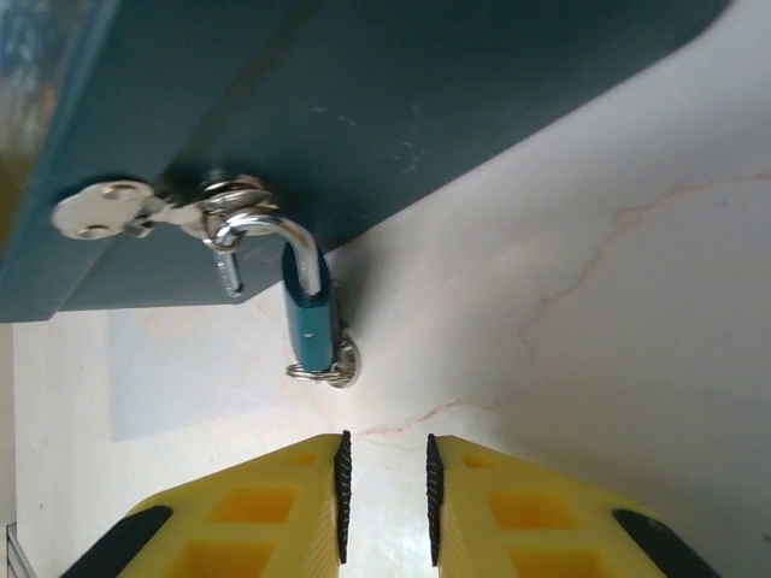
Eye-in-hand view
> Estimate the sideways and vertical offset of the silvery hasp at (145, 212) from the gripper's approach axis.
You'd move 4.1 centimeters left and 4.9 centimeters up.
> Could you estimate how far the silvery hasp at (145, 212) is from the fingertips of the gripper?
The gap is 6.4 centimeters.
